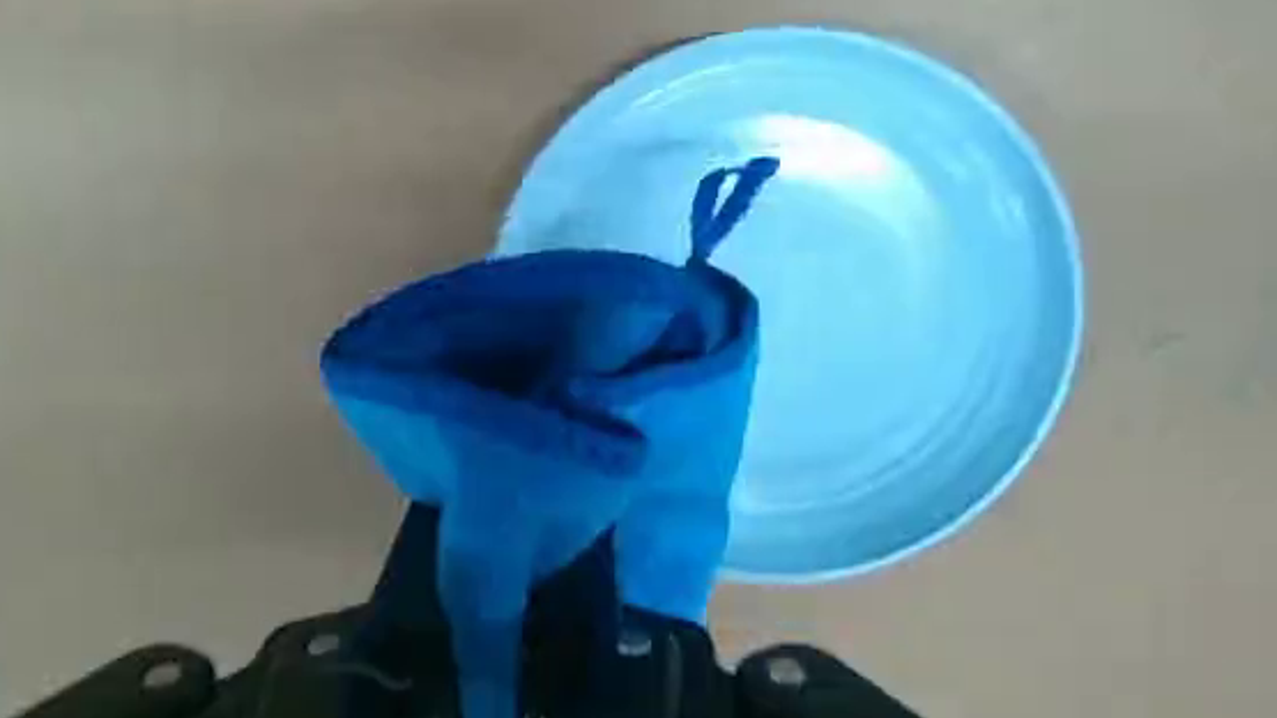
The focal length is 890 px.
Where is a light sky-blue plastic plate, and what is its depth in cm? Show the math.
Location: (910, 254)
Opposite edges: (664, 54), (983, 505)
Size in the image = sqrt((983 - 664)**2 + (505 - 54)**2) = 552 px
Actual size ~ 19.1 cm
Depth = focal length * actual size / size in the image = 890 * 19.1 / 552 = 30.8 cm
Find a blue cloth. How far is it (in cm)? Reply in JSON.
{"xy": [484, 357], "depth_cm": 14.9}
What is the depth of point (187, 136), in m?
0.335
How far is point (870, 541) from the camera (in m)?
0.322
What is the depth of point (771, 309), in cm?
32.0
